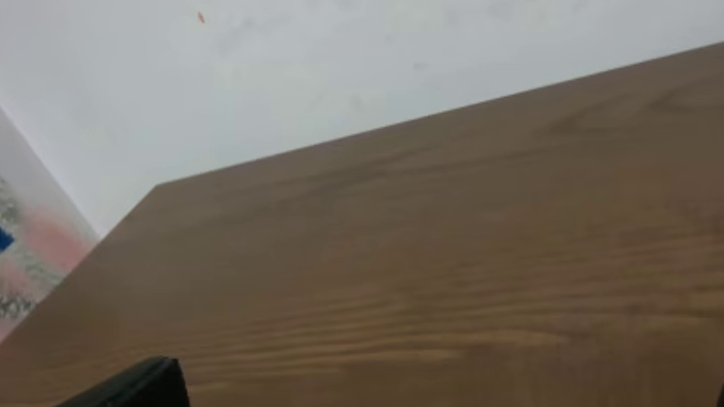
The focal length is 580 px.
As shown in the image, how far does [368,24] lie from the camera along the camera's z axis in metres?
0.605

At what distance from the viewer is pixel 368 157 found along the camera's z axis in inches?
23.63

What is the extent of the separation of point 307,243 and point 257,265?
4.5 centimetres

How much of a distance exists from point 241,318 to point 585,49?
41.1cm

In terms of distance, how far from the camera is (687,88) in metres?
0.467

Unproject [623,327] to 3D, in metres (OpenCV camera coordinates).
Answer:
(0.138, 0.066, 0.293)

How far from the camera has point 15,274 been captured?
0.794 meters

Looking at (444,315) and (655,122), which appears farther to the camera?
(655,122)

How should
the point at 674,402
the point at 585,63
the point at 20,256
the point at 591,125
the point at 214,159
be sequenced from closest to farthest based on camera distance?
the point at 674,402
the point at 591,125
the point at 585,63
the point at 214,159
the point at 20,256

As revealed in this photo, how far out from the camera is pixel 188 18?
65.6cm

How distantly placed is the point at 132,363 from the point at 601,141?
39.7 cm

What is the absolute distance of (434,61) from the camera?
0.609 meters

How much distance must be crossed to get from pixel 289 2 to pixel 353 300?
353 millimetres

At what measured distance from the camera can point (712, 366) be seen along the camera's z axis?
0.252 metres

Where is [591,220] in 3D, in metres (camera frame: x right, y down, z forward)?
(0.155, 0.012, 0.375)

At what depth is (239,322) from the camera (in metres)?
0.442

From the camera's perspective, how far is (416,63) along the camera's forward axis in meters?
0.615

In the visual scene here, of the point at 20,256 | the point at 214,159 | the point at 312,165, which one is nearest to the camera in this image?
the point at 312,165

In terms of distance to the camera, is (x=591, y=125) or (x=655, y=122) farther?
(x=591, y=125)

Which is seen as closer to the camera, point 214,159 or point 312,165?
point 312,165

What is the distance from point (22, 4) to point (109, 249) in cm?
29.9

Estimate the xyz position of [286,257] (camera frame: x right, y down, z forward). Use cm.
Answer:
(-6.0, 4.4, 49.3)

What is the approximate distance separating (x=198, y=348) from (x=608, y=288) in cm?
28.6
